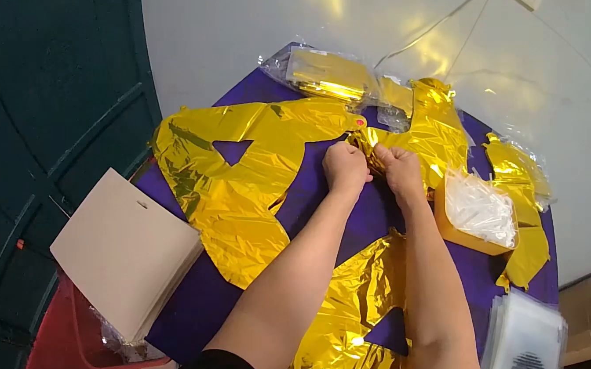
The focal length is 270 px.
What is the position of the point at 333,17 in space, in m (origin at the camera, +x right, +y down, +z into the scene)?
(0.097, -0.483, 0.667)

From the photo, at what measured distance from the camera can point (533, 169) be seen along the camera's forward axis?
1.775ft

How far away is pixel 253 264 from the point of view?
359mm

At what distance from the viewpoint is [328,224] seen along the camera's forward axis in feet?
1.145

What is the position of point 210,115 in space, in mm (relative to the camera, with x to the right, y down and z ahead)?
(-172, -136, 510)

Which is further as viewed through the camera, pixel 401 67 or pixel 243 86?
pixel 401 67

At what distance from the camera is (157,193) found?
0.410 m

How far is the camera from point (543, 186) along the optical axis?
508mm

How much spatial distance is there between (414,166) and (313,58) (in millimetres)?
417

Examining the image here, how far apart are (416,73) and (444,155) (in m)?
0.291

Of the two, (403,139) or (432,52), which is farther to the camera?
(432,52)

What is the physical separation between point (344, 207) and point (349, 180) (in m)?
0.043

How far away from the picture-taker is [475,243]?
37.2 centimetres

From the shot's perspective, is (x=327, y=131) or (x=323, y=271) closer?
(x=323, y=271)

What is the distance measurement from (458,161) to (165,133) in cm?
61.2

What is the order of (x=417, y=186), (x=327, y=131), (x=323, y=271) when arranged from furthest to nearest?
(x=327, y=131) > (x=417, y=186) > (x=323, y=271)

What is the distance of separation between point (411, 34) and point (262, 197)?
1.817ft

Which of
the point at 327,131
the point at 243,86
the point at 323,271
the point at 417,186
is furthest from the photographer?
the point at 243,86

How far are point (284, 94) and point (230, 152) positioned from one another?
7.93 inches

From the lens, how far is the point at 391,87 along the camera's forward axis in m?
0.621

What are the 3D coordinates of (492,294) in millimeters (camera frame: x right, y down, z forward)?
(361, 206, 370)

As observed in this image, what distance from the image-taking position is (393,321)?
338mm

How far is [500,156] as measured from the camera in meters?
0.561
